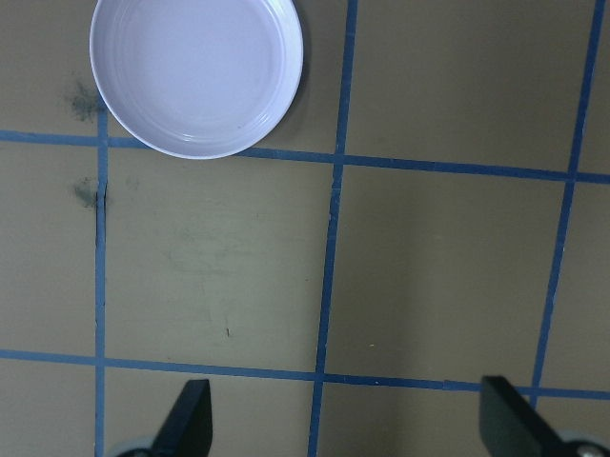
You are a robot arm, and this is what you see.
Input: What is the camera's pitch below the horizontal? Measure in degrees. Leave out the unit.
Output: 81
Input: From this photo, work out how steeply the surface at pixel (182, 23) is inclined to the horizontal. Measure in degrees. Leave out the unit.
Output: 1
